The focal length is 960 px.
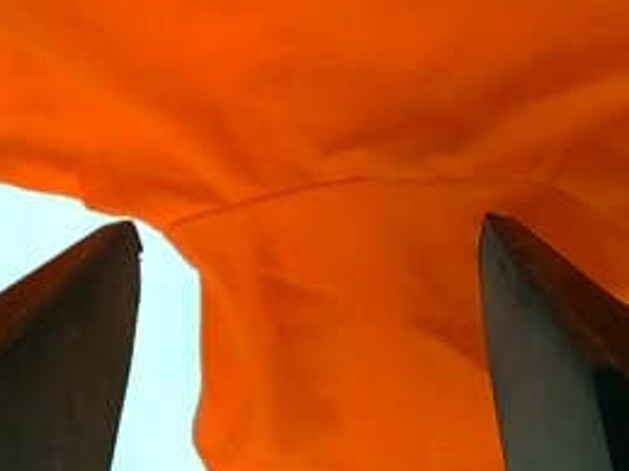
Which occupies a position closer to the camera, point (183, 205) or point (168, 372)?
point (183, 205)

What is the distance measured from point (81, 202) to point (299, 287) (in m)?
0.094

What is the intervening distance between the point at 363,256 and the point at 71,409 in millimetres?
187

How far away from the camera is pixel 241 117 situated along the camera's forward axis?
299 mm

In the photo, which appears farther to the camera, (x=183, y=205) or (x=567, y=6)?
(x=183, y=205)

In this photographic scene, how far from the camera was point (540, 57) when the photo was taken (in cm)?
24.4

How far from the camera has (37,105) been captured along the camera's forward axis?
342 millimetres

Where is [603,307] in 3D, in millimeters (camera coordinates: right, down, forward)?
(32, 8, 107)

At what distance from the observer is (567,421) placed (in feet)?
0.320

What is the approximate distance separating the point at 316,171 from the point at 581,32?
92mm

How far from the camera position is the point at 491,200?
268 mm

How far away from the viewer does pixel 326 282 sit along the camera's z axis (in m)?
0.306

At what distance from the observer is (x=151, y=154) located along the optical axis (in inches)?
12.68

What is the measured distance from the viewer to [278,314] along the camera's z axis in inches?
12.56

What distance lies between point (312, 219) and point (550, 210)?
7.6 centimetres

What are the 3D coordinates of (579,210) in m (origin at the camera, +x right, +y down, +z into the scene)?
(0.071, -0.007, 0.256)

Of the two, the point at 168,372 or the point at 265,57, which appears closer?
the point at 265,57
